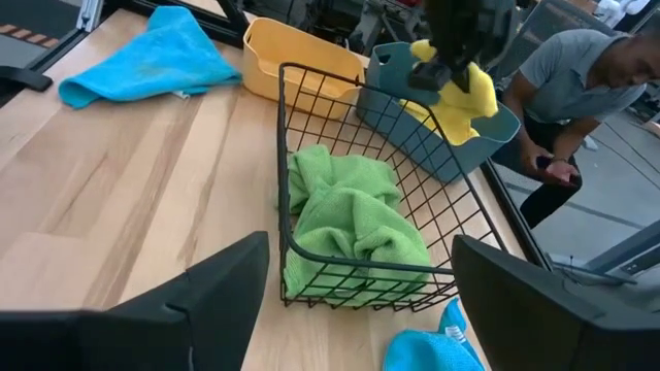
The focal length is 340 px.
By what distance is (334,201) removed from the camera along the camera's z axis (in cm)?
34.9

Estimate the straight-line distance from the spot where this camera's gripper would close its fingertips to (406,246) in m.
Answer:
0.205

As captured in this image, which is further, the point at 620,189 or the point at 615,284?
the point at 620,189

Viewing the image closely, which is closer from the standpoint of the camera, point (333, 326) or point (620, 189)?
point (333, 326)

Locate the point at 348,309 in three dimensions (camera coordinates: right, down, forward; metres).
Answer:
(0.017, 0.128, 0.349)

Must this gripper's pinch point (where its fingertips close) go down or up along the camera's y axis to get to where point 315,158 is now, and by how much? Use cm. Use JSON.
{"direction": "up", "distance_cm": 5.1}

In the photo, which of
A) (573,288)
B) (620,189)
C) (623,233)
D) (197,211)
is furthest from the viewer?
(620,189)

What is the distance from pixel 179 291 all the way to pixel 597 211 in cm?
339.4

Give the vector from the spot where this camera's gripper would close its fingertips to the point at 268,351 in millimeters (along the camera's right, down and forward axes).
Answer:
(-66, 127, 183)

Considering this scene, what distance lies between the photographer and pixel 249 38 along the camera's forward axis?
1.733 feet

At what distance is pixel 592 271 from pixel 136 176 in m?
2.495

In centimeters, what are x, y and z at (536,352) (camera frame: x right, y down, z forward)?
(4.3, 3.5, 6.9)

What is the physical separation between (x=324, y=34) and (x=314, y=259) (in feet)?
1.785

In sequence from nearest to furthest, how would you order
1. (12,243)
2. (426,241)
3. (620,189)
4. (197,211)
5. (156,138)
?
(12,243)
(197,211)
(156,138)
(426,241)
(620,189)

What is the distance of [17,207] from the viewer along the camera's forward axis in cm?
29.3

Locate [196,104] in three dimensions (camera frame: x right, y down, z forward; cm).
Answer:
(-19.4, -11.8, 47.5)

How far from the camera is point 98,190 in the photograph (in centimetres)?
33.3

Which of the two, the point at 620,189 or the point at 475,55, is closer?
the point at 475,55

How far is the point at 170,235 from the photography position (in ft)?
1.081

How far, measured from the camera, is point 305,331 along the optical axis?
317 mm

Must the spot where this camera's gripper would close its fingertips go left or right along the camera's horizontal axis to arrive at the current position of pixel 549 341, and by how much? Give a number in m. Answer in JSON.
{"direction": "right", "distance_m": 0.033}

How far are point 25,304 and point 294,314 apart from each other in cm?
21.2

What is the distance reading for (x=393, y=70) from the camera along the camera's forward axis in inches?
25.78

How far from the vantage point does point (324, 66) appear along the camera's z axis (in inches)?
24.15

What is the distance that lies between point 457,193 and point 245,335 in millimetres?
545

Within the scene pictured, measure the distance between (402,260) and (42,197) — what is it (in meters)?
0.336

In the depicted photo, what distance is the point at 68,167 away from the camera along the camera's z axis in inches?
13.28
